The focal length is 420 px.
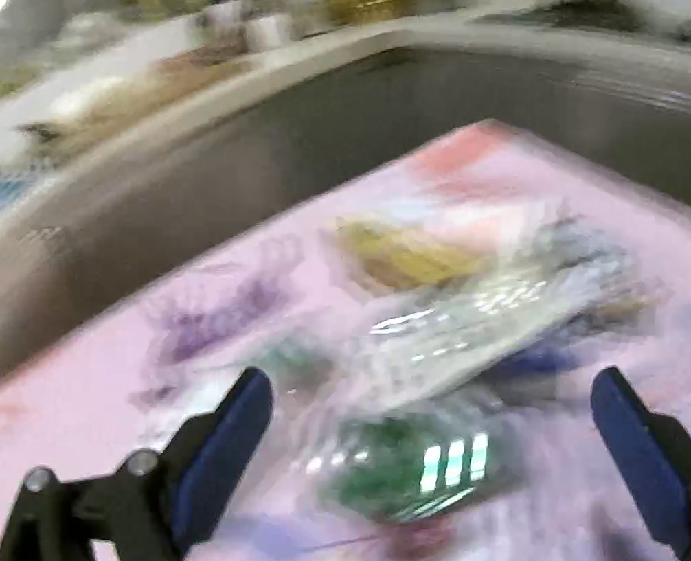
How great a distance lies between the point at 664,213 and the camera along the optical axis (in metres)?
0.321

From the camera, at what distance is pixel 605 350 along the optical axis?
0.253m

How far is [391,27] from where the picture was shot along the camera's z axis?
0.772 metres

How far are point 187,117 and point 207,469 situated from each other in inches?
23.69

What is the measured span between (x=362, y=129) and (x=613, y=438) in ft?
2.693

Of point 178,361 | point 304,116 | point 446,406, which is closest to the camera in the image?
point 446,406

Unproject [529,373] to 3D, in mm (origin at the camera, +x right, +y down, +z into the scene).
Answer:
(98, 51, 211)

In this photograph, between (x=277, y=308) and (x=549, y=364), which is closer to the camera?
(x=549, y=364)

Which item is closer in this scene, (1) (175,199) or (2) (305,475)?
(2) (305,475)

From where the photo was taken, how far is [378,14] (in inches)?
36.87

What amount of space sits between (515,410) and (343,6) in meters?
1.046

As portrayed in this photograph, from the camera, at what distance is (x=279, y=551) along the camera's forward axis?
8.47 inches

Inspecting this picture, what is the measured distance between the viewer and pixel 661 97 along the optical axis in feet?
1.564

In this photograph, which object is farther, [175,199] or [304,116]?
[304,116]

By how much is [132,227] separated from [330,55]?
0.451 m

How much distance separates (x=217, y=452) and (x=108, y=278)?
1.908 feet

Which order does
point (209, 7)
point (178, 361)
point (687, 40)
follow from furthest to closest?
point (209, 7)
point (687, 40)
point (178, 361)

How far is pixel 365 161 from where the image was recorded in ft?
2.851

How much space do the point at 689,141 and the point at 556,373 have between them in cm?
56.7

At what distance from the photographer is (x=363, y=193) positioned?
0.478 meters

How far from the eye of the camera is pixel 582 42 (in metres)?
0.520

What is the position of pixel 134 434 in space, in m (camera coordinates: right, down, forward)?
(-0.179, 0.124, 0.302)

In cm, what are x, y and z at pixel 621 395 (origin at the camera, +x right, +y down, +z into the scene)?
(6.5, 2.9, 8.4)
